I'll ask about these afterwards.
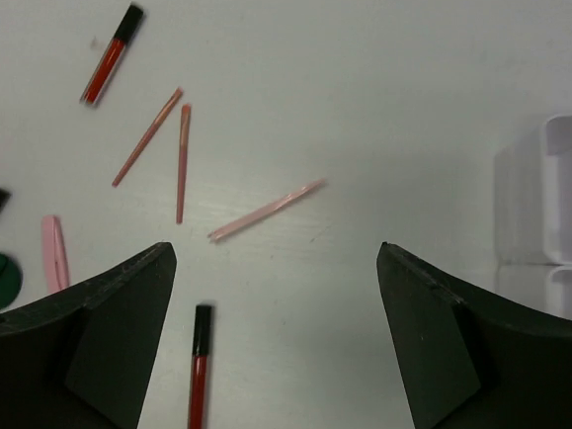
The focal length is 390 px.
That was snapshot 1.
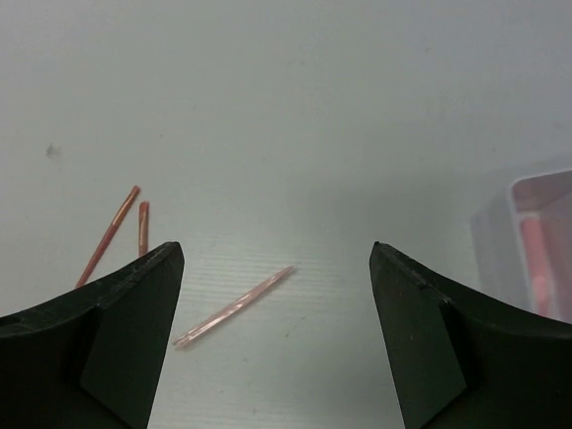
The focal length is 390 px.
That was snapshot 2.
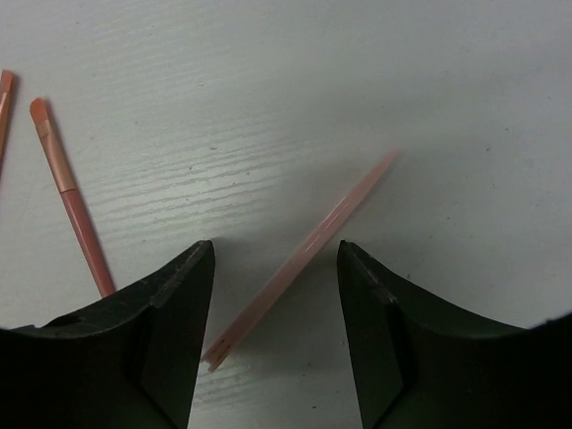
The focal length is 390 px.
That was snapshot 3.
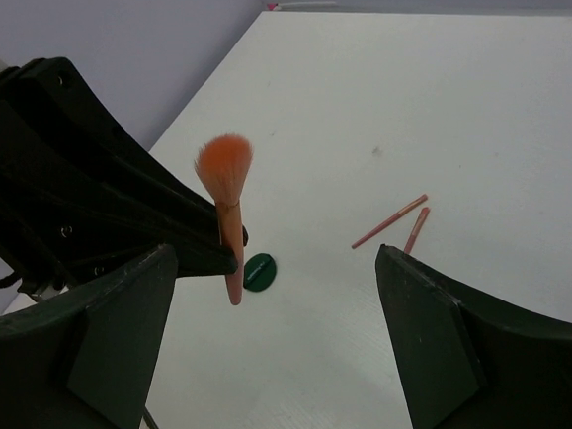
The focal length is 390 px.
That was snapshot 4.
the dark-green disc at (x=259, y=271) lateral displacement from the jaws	Left: 20 mm.
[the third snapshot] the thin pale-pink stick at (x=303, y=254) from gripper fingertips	12 mm.
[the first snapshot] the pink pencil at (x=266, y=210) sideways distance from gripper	Left: 8 mm.
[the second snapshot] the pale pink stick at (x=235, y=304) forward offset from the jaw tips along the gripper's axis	52 mm.
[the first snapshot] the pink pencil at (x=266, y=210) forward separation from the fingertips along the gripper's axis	126 mm.
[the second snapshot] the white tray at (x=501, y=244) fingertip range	213 mm.
